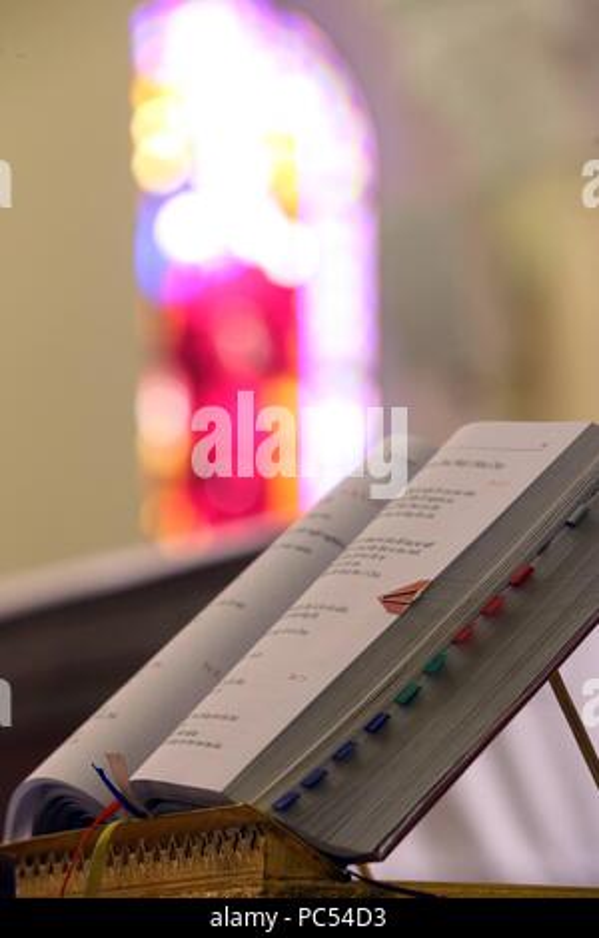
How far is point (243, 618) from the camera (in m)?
1.657
